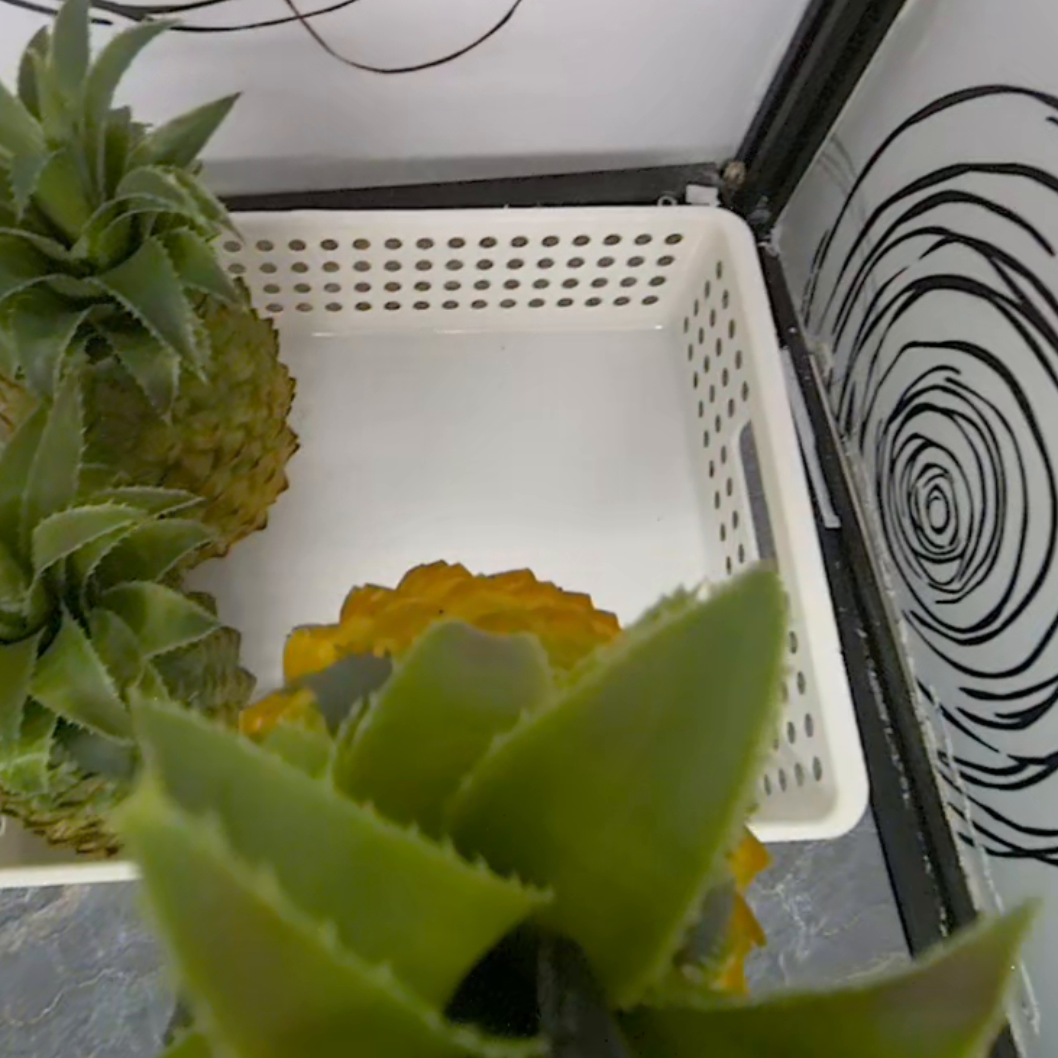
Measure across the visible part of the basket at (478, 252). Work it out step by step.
Real size ≈ 24.1 cm
Edges: (267, 529), (816, 521)
Apparent size = sqrt((816 - 267)^2 + (529 - 521)^2) = 549 px
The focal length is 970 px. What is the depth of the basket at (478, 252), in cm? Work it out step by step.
Depth = focal length * real size / apparent size = 970 * 24.1 / 549 = 42.6 cm
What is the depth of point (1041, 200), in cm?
38.1
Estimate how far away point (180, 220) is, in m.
0.291
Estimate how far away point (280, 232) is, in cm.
43.8
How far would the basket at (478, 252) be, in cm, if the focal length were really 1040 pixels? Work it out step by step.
Depth = focal length * real size / apparent size = 1040 * 24.1 / 549 = 45.7 cm
